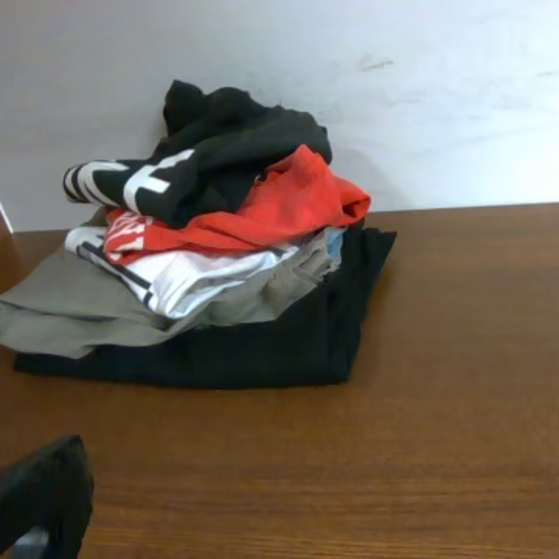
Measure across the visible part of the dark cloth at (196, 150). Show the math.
Real size: about 19.5 cm
Endpoints: (96, 203), (279, 107)
Size in pixels = sqrt((279 - 96)^2 + (203 - 107)^2) = 207 px
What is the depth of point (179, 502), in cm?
29.2
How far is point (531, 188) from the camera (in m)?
0.592
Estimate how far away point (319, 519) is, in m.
0.273
